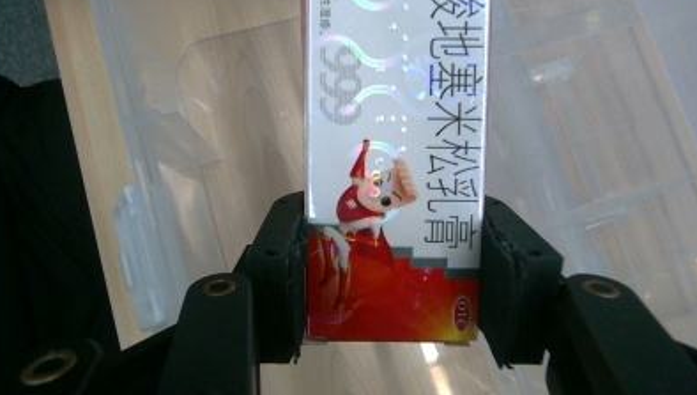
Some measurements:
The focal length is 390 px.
more distant: pixel [20, 181] or the carton at [393, 162]: pixel [20, 181]
estimated depth of pixel [351, 284] (m): 0.09
distance between the carton at [393, 162] and pixel [510, 385] (m): 0.25
